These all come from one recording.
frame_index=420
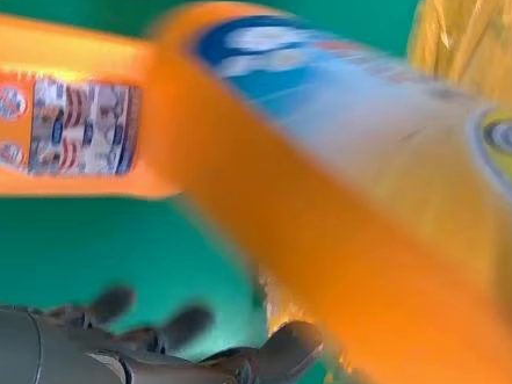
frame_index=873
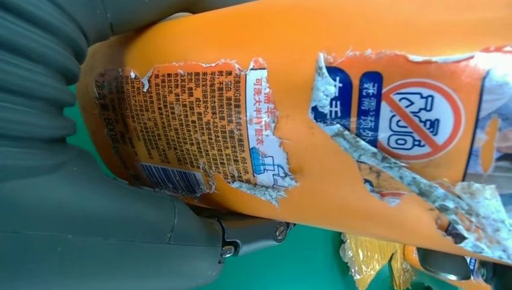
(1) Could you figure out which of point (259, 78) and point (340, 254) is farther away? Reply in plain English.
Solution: Of point (259, 78) and point (340, 254), the one sitting further away is point (340, 254).
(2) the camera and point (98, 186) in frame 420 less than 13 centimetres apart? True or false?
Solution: False.
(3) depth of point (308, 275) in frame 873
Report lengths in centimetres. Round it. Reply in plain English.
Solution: Along the camera's viewing axis, point (308, 275) in frame 873 is 34 centimetres out.
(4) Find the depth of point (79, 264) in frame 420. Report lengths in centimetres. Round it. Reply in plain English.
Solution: Point (79, 264) in frame 420 has a depth from the camera of 35 centimetres.
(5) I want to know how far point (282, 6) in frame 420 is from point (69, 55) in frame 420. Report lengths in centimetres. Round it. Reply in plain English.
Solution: The direct distance between point (282, 6) in frame 420 and point (69, 55) in frame 420 works out to 14 centimetres.
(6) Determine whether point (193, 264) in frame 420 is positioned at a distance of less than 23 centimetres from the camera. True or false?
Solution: False.
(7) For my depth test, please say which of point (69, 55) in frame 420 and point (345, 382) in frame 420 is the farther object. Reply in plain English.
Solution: Depth comparison of point (69, 55) in frame 420 and point (345, 382) in frame 420: the farther is point (345, 382) in frame 420.
